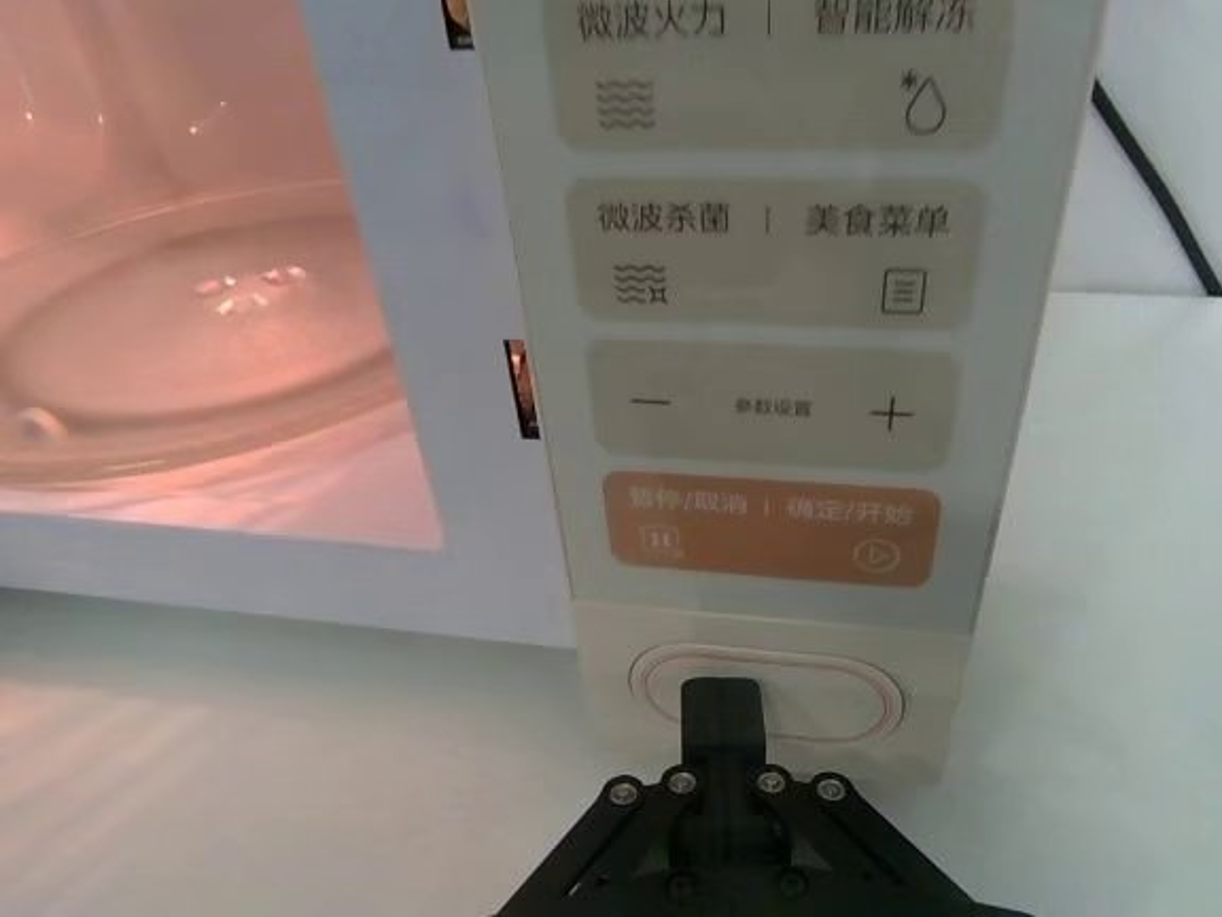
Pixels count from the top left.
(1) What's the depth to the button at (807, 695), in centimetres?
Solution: 17.3 cm
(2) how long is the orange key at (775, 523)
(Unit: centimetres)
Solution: 5.9 cm
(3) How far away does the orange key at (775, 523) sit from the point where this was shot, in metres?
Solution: 0.149 m
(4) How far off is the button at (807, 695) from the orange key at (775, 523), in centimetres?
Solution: 4.7 cm
